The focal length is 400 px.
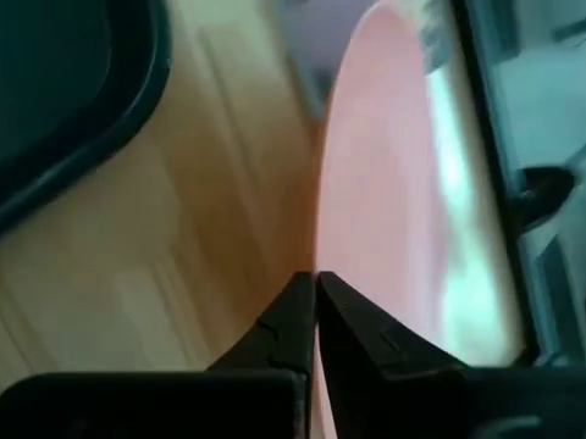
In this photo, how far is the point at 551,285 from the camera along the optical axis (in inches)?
91.89

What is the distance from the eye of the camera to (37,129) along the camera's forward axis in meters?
0.158

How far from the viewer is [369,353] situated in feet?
0.211

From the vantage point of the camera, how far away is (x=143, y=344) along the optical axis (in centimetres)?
18.4

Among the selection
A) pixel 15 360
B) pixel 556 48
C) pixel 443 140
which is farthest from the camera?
pixel 556 48

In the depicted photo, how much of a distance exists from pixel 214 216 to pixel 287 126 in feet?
0.232

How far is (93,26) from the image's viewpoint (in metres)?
0.170

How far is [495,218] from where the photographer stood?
0.369m

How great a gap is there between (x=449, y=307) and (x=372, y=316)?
0.913 ft

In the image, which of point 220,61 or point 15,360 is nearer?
point 15,360

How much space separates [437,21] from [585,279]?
2957 millimetres

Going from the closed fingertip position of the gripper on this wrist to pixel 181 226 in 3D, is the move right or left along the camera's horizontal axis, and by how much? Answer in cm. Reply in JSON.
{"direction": "left", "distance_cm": 6.2}

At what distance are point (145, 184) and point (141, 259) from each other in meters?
0.035

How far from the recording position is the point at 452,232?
1.078 ft

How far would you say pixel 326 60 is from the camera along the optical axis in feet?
0.793

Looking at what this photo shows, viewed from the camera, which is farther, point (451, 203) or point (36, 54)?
point (451, 203)

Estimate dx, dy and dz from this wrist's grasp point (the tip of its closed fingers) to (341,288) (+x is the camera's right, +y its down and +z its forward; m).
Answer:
(0.005, -0.003, -0.015)

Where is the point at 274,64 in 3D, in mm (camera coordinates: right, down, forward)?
(-11, -89, 229)

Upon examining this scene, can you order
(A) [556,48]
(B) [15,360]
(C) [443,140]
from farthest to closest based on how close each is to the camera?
(A) [556,48] > (C) [443,140] > (B) [15,360]

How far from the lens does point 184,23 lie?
19.7 centimetres

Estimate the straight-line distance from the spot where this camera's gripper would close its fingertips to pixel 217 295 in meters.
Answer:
0.110

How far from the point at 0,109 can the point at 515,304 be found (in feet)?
1.404

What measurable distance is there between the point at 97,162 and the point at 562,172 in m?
0.411

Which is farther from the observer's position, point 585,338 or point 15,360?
point 585,338

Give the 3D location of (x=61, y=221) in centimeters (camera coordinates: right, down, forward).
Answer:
(-9.8, 0.1, 16.4)

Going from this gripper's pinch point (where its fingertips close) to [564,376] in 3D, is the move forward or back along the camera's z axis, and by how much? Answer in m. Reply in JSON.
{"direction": "back", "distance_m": 0.073}

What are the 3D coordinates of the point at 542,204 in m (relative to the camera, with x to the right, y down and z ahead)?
(0.222, -0.014, 0.361)
